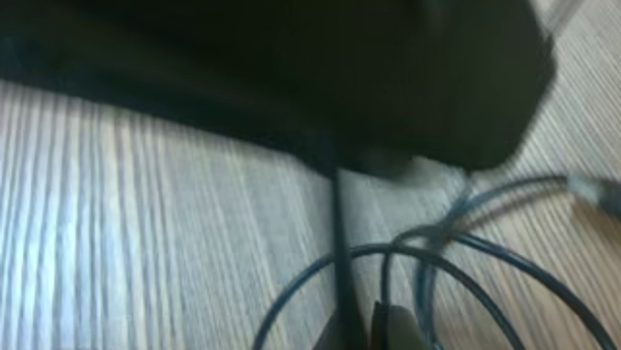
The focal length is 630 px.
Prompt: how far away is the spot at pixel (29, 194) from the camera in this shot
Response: Approximately 30 cm

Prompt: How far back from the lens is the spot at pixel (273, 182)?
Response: Approximately 27 cm

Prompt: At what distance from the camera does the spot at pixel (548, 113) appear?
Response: Approximately 25 cm

